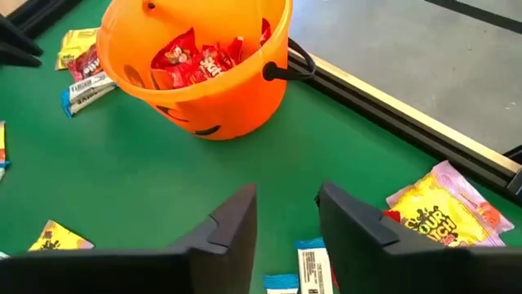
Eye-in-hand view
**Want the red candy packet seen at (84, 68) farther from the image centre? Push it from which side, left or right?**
right

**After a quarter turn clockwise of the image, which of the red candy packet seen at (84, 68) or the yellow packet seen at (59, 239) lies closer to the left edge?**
the yellow packet

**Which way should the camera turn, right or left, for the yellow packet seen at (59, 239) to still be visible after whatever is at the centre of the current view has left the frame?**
left

